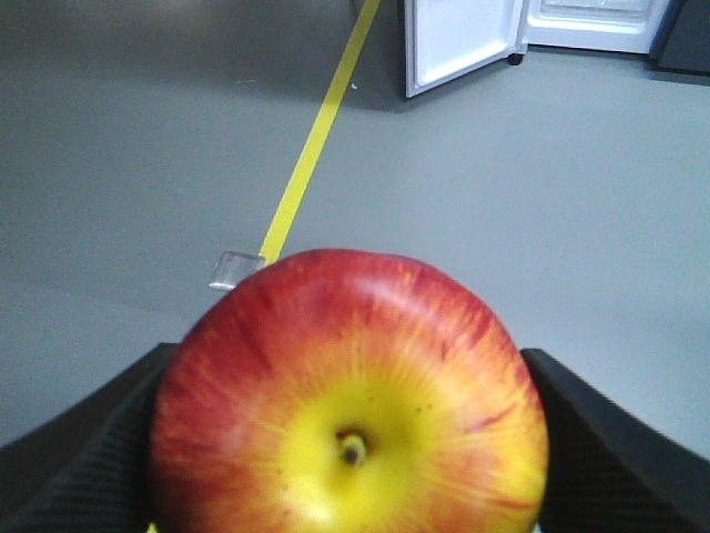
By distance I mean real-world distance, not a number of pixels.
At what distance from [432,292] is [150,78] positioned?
195.7 centimetres

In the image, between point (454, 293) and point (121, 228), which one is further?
point (121, 228)

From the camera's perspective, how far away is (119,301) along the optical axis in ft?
4.537

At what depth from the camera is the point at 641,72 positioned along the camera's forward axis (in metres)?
1.582

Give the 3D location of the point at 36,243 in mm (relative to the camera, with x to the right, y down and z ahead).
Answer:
(-870, -13, 1516)

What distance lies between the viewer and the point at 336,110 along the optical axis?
5.412 feet

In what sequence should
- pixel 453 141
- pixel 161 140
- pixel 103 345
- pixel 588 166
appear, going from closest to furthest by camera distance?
pixel 103 345 → pixel 588 166 → pixel 453 141 → pixel 161 140

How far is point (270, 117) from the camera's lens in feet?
5.484

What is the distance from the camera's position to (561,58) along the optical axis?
1651mm

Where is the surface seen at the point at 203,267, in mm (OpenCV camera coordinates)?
(-386, 48, 1410)

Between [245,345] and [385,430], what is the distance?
29 millimetres

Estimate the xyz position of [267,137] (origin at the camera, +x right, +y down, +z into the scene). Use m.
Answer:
(-0.255, -0.331, 1.627)

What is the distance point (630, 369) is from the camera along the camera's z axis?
1.149 meters

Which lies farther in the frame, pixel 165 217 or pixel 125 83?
pixel 125 83

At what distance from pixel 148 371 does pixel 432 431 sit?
2.19 inches

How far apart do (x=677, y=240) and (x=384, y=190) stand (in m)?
0.710

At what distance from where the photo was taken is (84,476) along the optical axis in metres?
0.080

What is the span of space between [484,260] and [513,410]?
1.256m

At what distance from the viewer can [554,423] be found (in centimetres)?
10.5

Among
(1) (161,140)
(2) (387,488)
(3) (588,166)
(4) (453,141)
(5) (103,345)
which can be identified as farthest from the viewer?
(1) (161,140)

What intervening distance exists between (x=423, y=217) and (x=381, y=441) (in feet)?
4.360

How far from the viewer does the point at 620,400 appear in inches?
44.57

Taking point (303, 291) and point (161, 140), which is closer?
point (303, 291)
